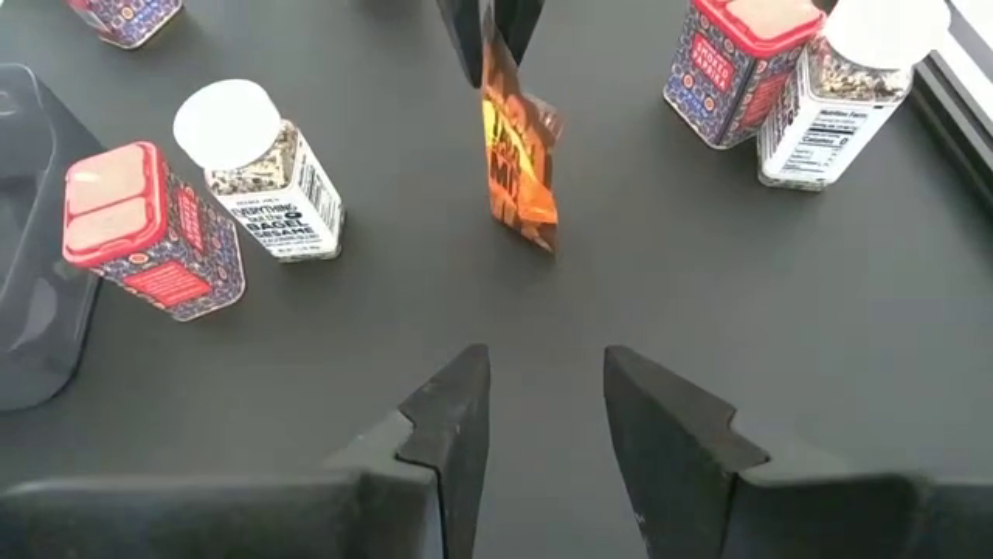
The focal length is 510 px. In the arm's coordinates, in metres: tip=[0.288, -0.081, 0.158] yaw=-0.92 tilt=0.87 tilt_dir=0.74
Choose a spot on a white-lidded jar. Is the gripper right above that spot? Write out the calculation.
White-lidded jar: at (239, 140)
Going straight down, the gripper lands at: (549, 474)
Error right in the image ~ -0.131 m
Error up in the image ~ 0.126 m
Image right, in the arm's axes = (cos(yaw), sin(yaw)) = (cos(-0.92), sin(-0.92)) = (0.606, -0.796)
Image up, in the arm's axes = (-sin(yaw), cos(yaw)) = (0.796, 0.606)
Move = error right * image right + error up * image up = -0.131 * (0.606, -0.796) + 0.126 * (0.796, 0.606) = (0.021, 0.181) m
Target = tip + move = (0.288, -0.081) + (0.021, 0.181) = (0.309, 0.100) m
Distance to move = sqrt(0.021**2 + 0.181**2) = 0.182 m
Lined up (within 0.02 m)? 0.182 >= 0.02, so no
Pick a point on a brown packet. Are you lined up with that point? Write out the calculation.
Brown packet: at (522, 121)
Going straight down, the gripper lands at: (549, 474)
Error right in the image ~ -0.005 m
Error up in the image ~ 0.135 m
Image right, in the arm's axes = (cos(yaw), sin(yaw)) = (cos(-0.92), sin(-0.92)) = (0.606, -0.796)
Image up, in the arm's axes = (-sin(yaw), cos(yaw)) = (0.796, 0.606)
Move = error right * image right + error up * image up = -0.005 * (0.606, -0.796) + 0.135 * (0.796, 0.606) = (0.104, 0.086) m
Target = tip + move = (0.288, -0.081) + (0.104, 0.086) = (0.392, 0.005) m
Distance to move = sqrt(0.104**2 + 0.086**2) = 0.135 m
Lined up (within 0.02 m)? 0.135 >= 0.02, so no
